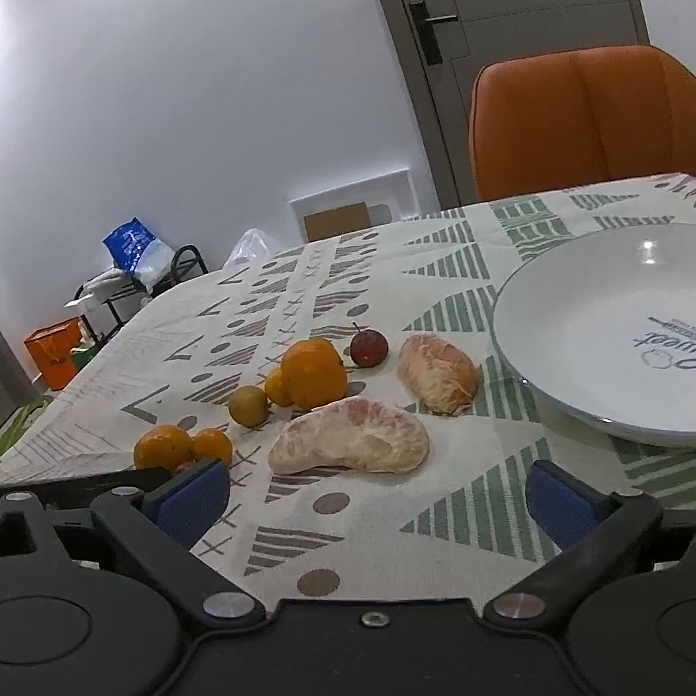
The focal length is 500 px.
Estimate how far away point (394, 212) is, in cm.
176.1
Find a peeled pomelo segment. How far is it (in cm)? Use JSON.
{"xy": [351, 438], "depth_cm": 25.5}
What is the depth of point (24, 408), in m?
2.318
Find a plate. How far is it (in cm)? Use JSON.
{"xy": [672, 332], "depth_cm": 25.6}
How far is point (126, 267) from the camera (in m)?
1.802
